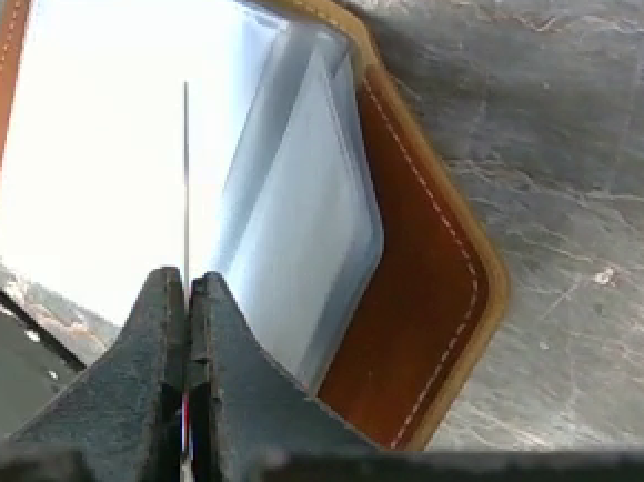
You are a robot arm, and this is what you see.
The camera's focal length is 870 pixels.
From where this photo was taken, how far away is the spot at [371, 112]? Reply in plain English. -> The camera sees the spot at [371, 112] at a depth of 0.181 metres.
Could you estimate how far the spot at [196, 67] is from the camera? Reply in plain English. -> From the lens, the spot at [196, 67] is about 0.182 metres away.
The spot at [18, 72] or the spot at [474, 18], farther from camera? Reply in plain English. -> In terms of distance to the camera, between the spot at [18, 72] and the spot at [474, 18] the larger belongs to the spot at [18, 72].
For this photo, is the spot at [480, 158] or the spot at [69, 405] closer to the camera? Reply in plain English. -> Of the spot at [480, 158] and the spot at [69, 405], the lower depth value goes to the spot at [69, 405].
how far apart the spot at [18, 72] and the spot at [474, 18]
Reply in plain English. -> The spot at [18, 72] and the spot at [474, 18] sit about 0.107 metres from each other.
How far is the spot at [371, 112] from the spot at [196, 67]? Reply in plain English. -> The straight-line distance between the spot at [371, 112] and the spot at [196, 67] is 0.038 metres.
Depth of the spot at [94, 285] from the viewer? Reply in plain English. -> From where the picture was taken, the spot at [94, 285] is about 0.213 metres away.
